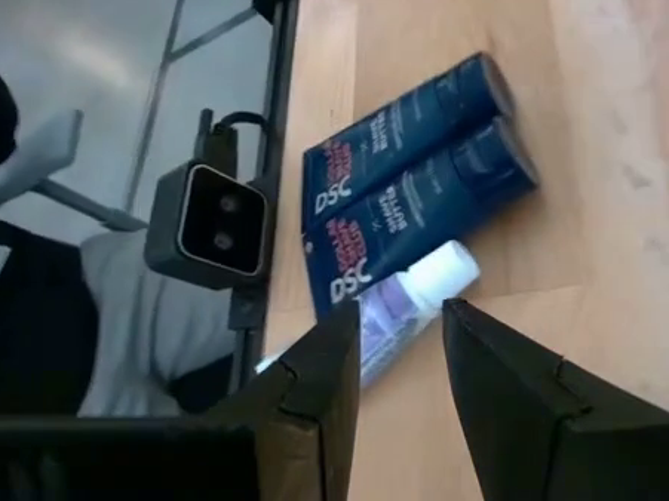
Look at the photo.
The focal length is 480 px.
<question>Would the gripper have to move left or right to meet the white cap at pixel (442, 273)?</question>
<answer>right</answer>
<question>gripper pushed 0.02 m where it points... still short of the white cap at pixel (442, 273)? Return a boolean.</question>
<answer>true</answer>
